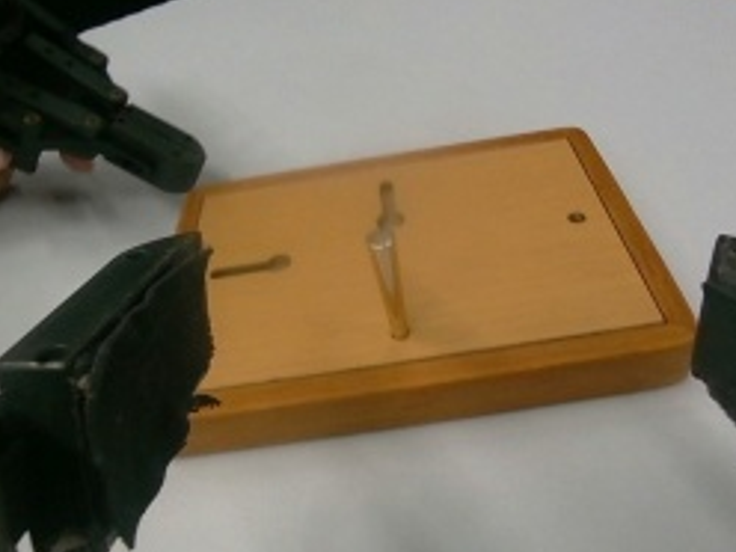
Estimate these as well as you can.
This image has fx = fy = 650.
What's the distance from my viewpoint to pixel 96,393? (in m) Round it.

~0.07 m

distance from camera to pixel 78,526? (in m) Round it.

~0.07 m

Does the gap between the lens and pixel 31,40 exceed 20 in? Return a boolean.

false

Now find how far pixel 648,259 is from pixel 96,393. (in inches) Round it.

~7 in

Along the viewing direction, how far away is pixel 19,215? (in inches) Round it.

~13 in

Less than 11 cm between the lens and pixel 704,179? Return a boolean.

false

